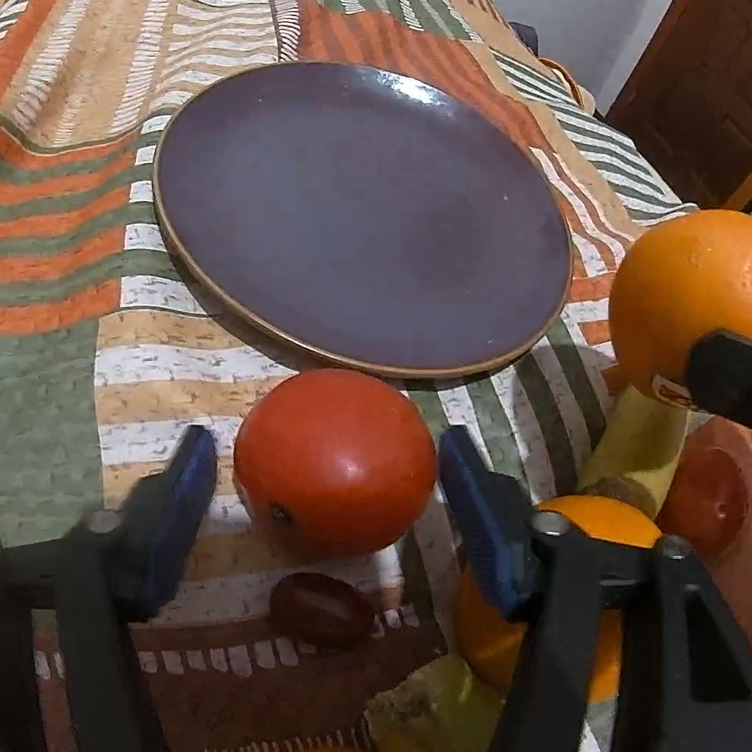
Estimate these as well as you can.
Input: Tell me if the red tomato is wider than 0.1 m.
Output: No.
